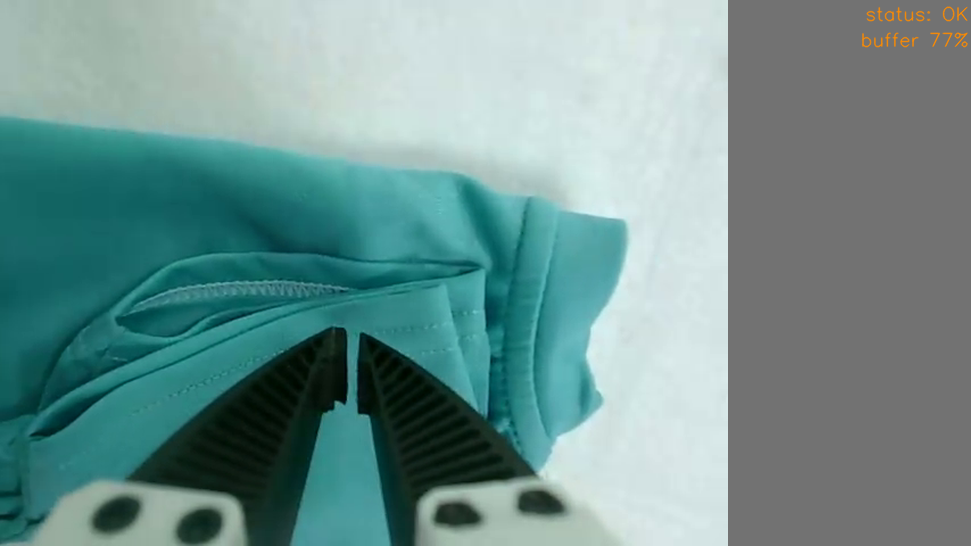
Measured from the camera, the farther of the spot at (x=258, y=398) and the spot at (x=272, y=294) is the spot at (x=272, y=294).
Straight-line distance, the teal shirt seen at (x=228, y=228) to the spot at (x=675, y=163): 12.6cm.
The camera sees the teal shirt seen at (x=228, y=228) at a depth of 13.3cm.
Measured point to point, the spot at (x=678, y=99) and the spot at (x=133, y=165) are 14.7cm apart.
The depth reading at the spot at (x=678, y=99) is 14.4cm.
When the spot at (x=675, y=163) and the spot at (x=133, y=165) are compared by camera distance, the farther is the spot at (x=675, y=163).
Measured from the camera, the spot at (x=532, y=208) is 13.8cm away.
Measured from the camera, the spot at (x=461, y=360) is 14.0cm away.
